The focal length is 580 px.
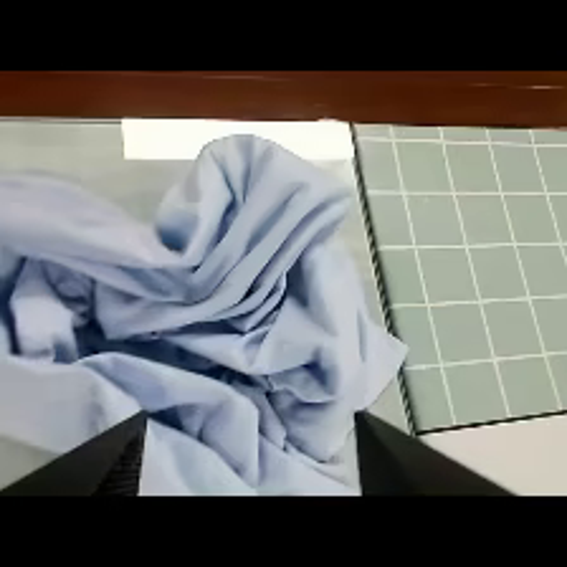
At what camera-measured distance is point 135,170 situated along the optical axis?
451 millimetres

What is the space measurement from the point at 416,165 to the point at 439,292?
0.123 m

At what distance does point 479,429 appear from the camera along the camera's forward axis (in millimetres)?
465

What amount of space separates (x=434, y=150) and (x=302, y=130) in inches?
5.10

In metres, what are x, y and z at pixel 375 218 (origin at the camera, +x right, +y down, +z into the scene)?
(0.112, -0.083, 0.501)

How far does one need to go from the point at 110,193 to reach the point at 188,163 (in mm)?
69

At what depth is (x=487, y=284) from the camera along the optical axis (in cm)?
50.9

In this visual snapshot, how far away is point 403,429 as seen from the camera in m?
0.448

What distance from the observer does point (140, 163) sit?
455 mm

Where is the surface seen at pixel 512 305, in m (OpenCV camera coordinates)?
(0.233, -0.009, 0.509)

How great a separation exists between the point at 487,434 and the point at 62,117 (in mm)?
420

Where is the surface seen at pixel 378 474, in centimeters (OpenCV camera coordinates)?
(3.9, 4.7, 17.2)

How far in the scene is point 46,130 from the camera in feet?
1.456

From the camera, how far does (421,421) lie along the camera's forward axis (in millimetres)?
453

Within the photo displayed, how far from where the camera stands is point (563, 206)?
559 mm

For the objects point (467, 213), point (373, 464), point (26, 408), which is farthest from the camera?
point (467, 213)

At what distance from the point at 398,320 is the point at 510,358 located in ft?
0.343

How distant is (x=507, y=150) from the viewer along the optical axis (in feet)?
1.849

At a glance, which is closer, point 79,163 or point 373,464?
point 373,464

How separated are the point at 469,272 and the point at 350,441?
0.199m

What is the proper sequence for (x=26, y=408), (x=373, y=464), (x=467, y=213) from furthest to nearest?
(x=467, y=213) → (x=26, y=408) → (x=373, y=464)

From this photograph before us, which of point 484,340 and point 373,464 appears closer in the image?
point 373,464
